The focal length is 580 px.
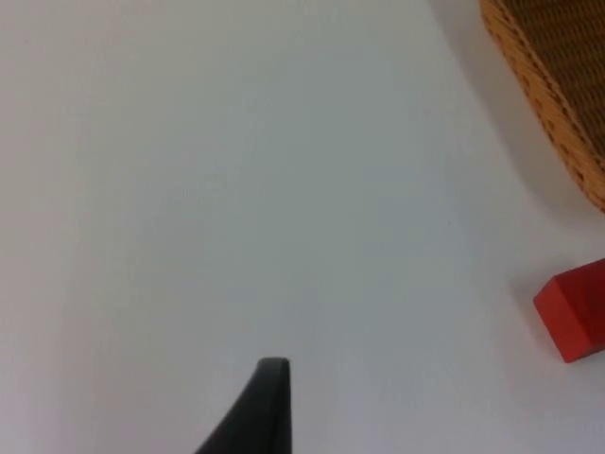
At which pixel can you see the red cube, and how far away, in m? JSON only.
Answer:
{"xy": [575, 309], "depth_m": 0.364}

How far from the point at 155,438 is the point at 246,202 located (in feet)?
0.617

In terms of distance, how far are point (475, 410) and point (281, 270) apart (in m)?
0.168

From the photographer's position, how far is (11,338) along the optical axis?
43.1cm

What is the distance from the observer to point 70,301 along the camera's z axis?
441mm

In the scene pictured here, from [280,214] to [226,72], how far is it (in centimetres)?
15.8

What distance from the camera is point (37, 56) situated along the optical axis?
0.557 meters

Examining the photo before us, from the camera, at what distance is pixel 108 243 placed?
1.514 ft

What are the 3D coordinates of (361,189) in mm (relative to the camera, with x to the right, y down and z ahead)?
(45, -38, 468)

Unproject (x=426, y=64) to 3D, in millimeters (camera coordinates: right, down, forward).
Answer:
(108, -154, 521)

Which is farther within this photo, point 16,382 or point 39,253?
point 39,253

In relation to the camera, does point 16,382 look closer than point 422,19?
Yes

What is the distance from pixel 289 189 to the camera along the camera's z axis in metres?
0.473

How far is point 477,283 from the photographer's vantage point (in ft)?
1.400

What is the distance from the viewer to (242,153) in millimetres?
492

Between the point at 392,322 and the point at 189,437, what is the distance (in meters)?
0.161

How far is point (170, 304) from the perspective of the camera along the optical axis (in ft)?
1.428

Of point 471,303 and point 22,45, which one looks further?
point 22,45
